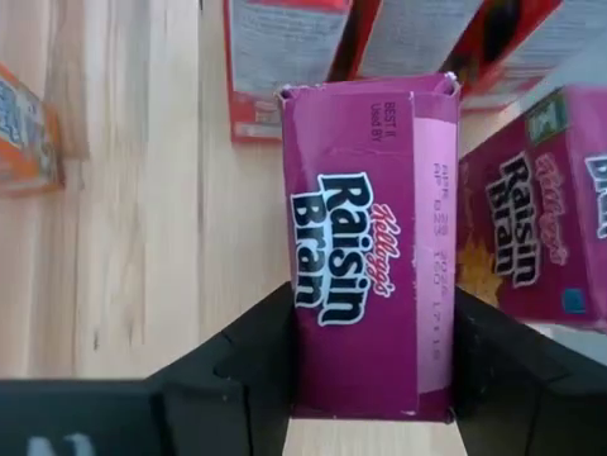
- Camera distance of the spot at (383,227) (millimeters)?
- Approx. 79 millimeters
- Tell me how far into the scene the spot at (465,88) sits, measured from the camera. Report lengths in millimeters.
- Approx. 213 millimeters
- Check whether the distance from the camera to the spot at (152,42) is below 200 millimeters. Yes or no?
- No
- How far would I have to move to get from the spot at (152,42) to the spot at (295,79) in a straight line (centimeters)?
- Approx. 29.8 centimeters
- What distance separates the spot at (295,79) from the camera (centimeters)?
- Approx. 15.8 centimeters
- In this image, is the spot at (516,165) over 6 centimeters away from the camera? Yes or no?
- Yes
